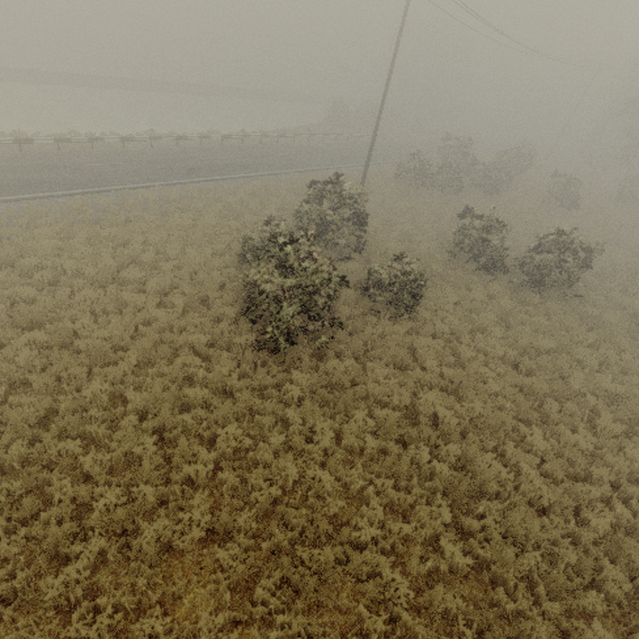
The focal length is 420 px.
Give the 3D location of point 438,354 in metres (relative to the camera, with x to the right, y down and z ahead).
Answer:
(3.67, 1.02, 13.23)

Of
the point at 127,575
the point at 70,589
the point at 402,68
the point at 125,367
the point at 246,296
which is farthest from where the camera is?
the point at 402,68

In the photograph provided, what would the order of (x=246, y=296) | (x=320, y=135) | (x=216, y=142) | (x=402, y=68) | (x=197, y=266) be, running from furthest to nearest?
(x=402, y=68) > (x=320, y=135) > (x=216, y=142) > (x=197, y=266) > (x=246, y=296)

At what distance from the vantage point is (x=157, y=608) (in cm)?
660

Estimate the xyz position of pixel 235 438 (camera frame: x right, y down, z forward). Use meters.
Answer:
(-1.92, 2.63, 9.65)

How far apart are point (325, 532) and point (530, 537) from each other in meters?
4.20

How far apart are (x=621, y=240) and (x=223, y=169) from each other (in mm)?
26263

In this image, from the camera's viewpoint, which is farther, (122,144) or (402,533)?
(122,144)

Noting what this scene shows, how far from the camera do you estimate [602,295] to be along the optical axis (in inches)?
786

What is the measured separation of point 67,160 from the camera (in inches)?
894

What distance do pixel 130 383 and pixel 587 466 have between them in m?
11.4

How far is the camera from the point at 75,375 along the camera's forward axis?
1051 cm

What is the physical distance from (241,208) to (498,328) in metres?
13.6

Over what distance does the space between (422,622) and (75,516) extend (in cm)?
628

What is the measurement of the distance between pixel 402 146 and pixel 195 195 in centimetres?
3122

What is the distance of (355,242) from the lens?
1988 centimetres

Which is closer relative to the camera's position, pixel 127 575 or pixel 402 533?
pixel 127 575

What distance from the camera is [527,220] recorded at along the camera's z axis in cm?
2867

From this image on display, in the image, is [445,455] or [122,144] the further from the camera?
[122,144]

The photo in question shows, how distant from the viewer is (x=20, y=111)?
3416 cm

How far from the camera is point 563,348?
1448cm

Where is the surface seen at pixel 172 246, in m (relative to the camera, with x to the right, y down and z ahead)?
(-5.81, -2.92, 16.18)
